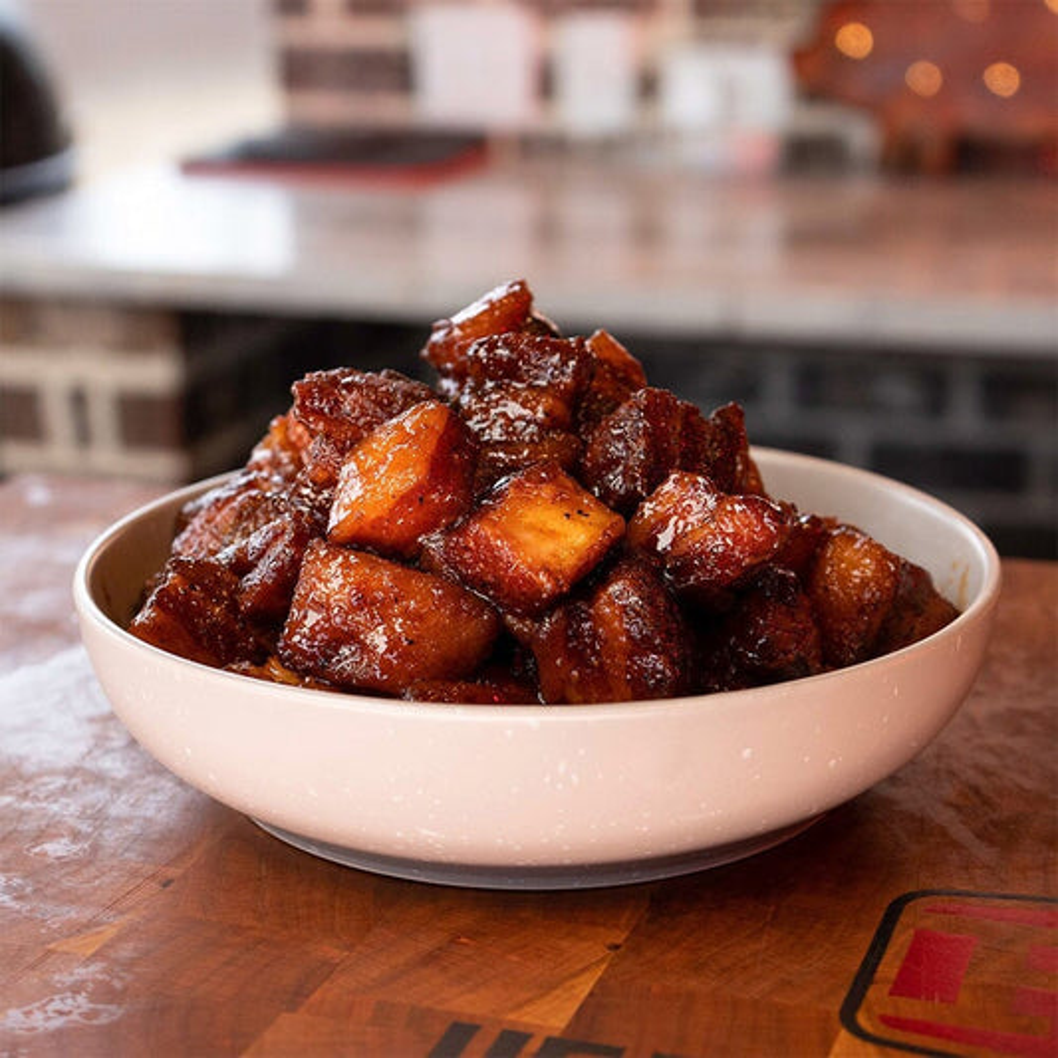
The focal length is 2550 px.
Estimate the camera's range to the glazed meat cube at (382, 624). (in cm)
The z-distance from the camera to the glazed meat cube at (382, 624) is 59.6 centimetres.
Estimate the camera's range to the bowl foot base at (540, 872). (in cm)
The z-distance from the camera to the bowl foot base at (540, 872) is 59.8 centimetres.
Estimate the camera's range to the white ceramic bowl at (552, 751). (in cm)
The z-distance from the camera to the white ceramic bowl at (552, 751) is 56.1 centimetres.
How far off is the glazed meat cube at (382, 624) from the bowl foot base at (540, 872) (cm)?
As the crow flies, the bowl foot base at (540, 872) to the glazed meat cube at (382, 624) is 6.9 centimetres.
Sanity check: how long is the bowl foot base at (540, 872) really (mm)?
A ruler laid along the bowl foot base at (540, 872) would read about 131 millimetres.
